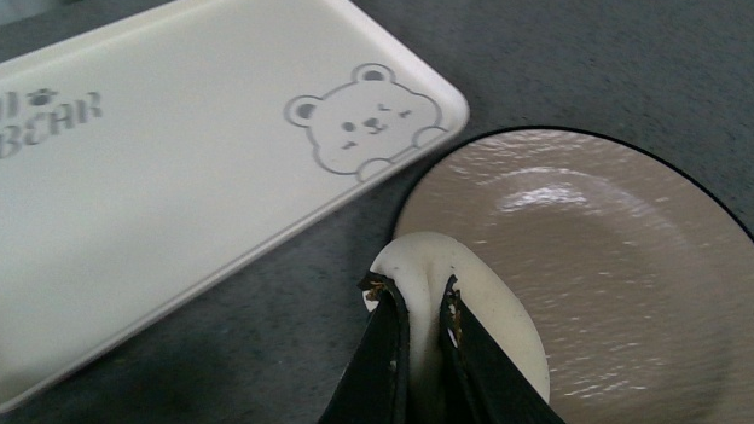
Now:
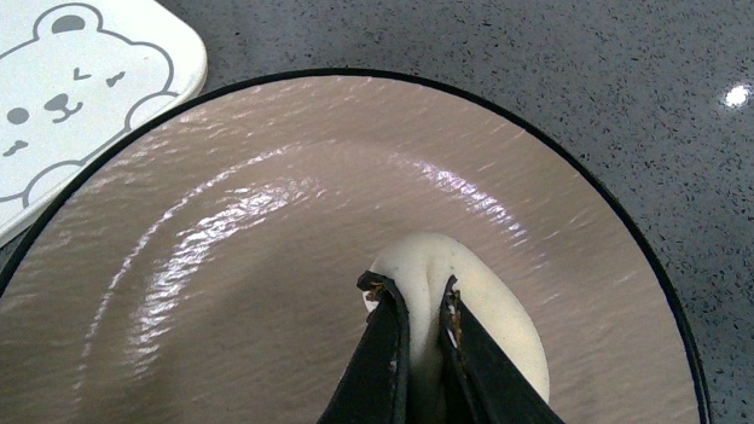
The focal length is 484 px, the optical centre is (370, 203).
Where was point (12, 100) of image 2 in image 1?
[344, 117]
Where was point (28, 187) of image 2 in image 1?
[359, 169]
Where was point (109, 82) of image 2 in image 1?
[401, 115]
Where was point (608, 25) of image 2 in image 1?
[736, 128]
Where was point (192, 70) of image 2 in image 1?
[456, 116]
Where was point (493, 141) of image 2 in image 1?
[667, 185]
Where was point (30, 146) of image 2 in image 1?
[358, 146]
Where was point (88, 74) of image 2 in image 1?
[388, 108]
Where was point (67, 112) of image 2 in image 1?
[377, 129]
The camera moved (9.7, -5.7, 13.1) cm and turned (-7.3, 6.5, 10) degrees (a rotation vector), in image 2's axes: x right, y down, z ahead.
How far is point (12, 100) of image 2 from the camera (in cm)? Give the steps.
Match in image 1: (344, 117)
Lens distortion: small
Corrected for the turn = (344, 117) rotated by (7.3, -6.5, -10) degrees = (266, 61)
Disparity in x = 266 - 12 = 254 px
Pixels from centre = 266 - 370 = -104 px
Depth = (focal length × move right - pixels from centre × move ahead) / disparity = (484 × 9.7 - (-104) × 13.1) / 254 = (4694.8 - (-1362.4)) / 254 = 6057.2 / 254 = 23.8 cm
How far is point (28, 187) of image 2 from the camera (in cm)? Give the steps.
Match in image 1: (359, 169)
Lens distortion: small
Corrected for the turn = (359, 169) rotated by (7.3, -6.5, -10) degrees = (292, 113)
Disparity in x = 292 - 28 = 264 px
Pixels from centre = 292 - 370 = -78 px
Depth = (focal length × move right - pixels from centre × move ahead) / disparity = (484 × 9.7 - (-78) × 13.1) / 264 = (4694.8 - (-1021.8)) / 264 = 5716.6 / 264 = 21.7 cm
